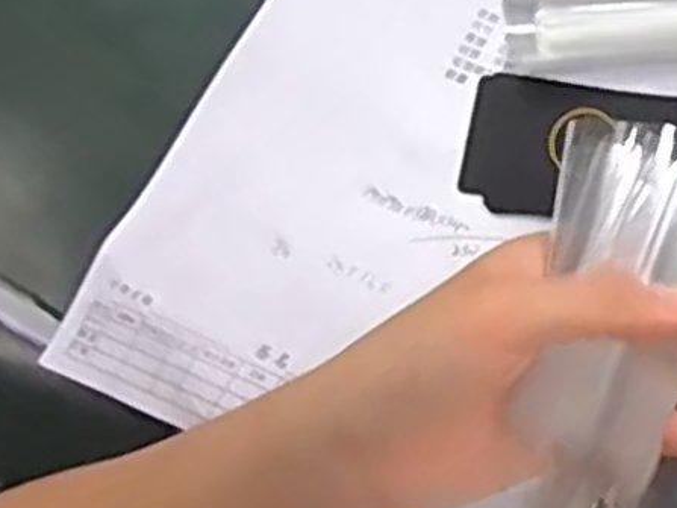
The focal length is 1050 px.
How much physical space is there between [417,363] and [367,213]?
13.6cm

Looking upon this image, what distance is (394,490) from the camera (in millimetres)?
329

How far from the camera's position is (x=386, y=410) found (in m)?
0.312

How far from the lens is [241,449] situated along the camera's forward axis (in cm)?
34.1

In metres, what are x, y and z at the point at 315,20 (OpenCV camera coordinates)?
(-0.007, -0.100, 0.463)

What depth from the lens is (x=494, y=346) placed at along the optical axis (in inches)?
11.74

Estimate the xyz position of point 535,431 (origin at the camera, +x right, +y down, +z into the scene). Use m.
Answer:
(0.061, 0.055, 0.325)

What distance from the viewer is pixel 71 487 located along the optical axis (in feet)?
1.273

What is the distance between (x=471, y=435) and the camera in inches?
12.75

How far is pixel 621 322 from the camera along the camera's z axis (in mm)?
294

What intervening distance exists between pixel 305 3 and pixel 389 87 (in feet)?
0.188

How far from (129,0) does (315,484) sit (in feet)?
0.868

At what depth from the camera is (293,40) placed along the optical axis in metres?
0.463

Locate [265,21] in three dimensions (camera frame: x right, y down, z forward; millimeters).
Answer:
(-28, -100, 471)

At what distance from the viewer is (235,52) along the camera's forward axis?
1.527 ft
